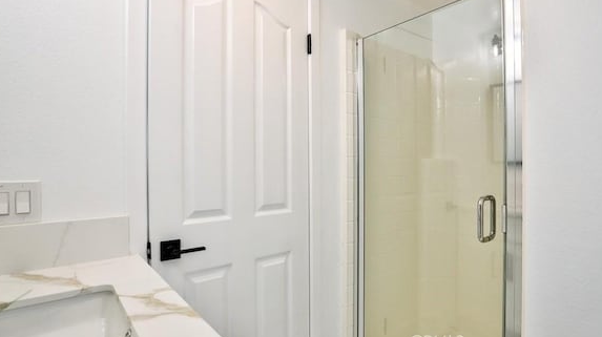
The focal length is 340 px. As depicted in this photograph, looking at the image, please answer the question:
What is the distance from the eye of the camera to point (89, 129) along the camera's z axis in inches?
42.9

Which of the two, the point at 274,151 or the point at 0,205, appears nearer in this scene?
the point at 0,205

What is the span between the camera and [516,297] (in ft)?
4.43

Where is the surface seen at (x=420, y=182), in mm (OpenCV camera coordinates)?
(630, 71, 1817)

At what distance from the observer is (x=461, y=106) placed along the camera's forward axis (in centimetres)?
162

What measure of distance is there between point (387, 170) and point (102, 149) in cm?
134

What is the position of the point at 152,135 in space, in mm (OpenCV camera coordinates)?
(-524, -115, 1198)

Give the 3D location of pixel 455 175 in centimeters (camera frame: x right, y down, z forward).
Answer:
(75, 4, 168)

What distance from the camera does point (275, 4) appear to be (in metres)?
1.52

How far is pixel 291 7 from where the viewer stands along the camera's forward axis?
1576mm

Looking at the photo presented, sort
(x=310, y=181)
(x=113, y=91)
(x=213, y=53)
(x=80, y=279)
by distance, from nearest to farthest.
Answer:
(x=80, y=279) → (x=113, y=91) → (x=213, y=53) → (x=310, y=181)

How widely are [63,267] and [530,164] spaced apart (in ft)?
5.31

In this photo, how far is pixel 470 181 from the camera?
1.61m

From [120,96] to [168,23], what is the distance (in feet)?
1.05

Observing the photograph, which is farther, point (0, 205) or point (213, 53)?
point (213, 53)

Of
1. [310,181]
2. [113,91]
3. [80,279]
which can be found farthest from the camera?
[310,181]

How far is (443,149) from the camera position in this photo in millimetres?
1706

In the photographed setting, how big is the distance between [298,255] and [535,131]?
3.59ft

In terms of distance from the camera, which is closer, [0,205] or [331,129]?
[0,205]

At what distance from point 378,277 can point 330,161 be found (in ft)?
2.29

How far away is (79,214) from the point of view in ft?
3.52

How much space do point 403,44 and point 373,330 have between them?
153 centimetres

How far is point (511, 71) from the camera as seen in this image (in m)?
1.32
